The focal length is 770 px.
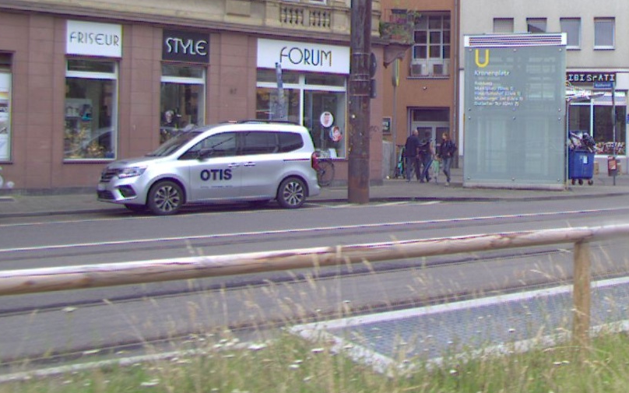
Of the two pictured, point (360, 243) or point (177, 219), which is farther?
point (177, 219)

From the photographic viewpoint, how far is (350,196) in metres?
18.3

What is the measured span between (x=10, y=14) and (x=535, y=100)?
45.8 ft

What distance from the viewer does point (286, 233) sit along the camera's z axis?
1101 centimetres

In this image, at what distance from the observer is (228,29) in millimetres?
20527

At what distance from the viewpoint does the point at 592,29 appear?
34.1 meters

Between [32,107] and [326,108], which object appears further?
[326,108]

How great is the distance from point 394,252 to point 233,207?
6.71 metres

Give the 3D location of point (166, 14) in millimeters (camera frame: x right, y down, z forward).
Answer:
(-3652, -4378, 19522)

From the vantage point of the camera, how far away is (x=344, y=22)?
2219 centimetres

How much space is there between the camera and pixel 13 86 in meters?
18.3

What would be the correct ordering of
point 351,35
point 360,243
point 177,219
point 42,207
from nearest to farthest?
point 360,243 < point 177,219 < point 42,207 < point 351,35

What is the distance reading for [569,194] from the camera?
19187mm

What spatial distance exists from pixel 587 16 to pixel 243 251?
28.7m

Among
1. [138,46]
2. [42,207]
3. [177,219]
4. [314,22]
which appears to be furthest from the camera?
[314,22]

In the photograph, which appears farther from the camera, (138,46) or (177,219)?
(138,46)

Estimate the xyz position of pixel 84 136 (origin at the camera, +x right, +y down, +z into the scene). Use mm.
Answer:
(-5671, -1476, 20200)

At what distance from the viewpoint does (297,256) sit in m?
8.89

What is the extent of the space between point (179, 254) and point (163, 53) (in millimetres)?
11548

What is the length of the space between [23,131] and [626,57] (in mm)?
25846

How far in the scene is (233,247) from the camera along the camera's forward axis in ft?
32.1

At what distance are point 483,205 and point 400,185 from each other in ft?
20.2

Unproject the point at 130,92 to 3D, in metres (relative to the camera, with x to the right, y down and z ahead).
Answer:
(-4.45, -2.46, 19.47)
